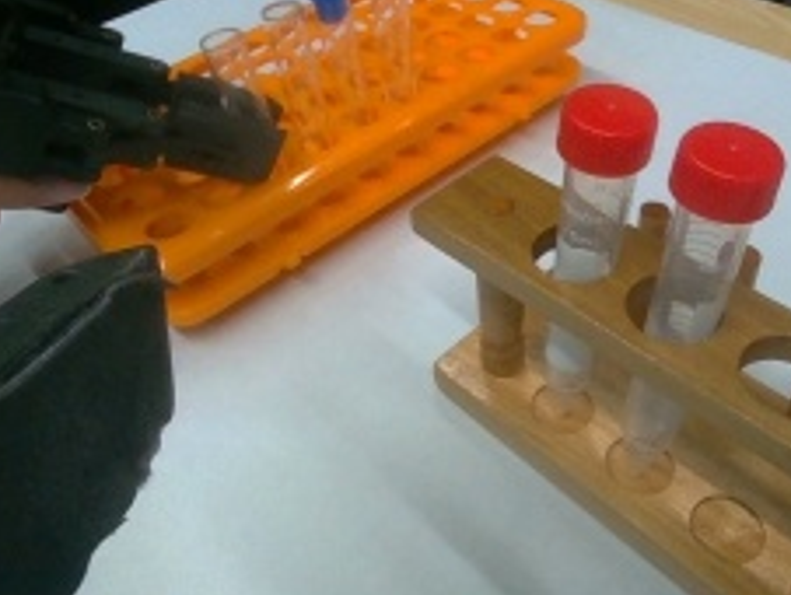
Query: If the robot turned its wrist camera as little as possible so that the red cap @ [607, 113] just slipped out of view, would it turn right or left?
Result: Left.
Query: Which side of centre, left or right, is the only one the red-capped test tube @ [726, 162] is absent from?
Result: Left.
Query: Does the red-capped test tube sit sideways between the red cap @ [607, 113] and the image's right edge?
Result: Yes.
